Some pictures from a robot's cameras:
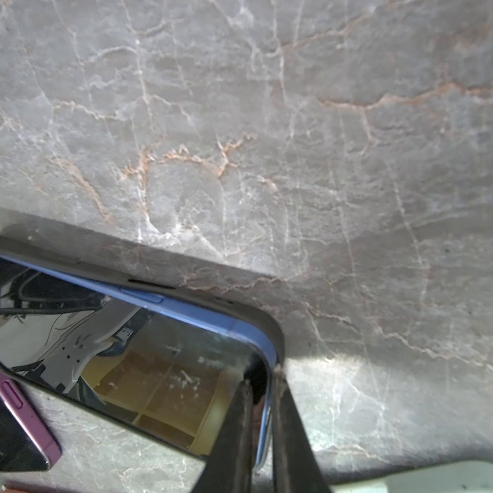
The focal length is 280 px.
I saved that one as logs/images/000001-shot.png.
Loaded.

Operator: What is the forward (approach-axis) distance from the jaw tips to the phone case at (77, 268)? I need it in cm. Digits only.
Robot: 3.2
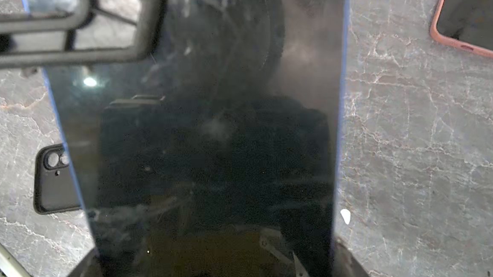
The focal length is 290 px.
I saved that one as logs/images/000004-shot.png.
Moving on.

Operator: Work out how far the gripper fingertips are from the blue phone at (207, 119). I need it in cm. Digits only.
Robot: 5.2
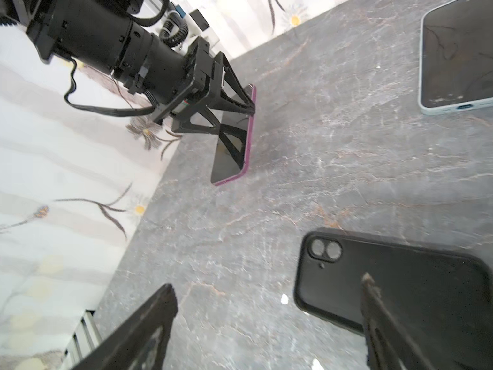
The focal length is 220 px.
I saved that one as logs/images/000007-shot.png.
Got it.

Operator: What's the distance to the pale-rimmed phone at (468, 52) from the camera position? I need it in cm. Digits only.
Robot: 22.5
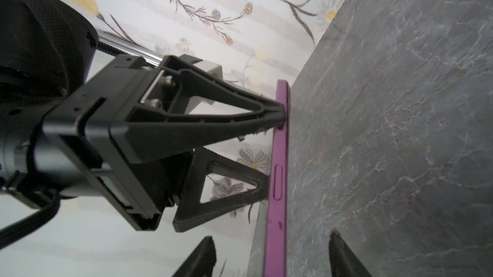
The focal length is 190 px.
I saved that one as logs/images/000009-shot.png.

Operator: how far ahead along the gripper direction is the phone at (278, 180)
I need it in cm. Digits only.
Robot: 0.8
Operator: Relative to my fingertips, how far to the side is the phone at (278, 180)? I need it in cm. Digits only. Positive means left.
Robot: -0.5
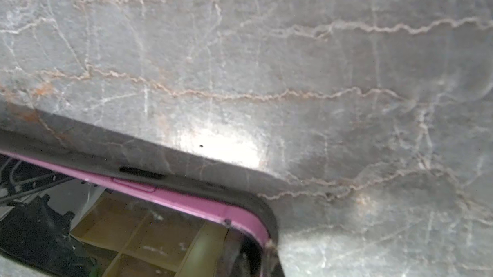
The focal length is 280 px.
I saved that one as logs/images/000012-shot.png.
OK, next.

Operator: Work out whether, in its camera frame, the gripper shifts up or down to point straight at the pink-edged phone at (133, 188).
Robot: up
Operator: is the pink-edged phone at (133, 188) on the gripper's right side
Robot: No
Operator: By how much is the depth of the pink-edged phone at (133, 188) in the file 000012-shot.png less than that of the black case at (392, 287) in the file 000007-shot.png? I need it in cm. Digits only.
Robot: 8.5
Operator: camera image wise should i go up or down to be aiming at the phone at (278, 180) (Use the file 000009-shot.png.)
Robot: up
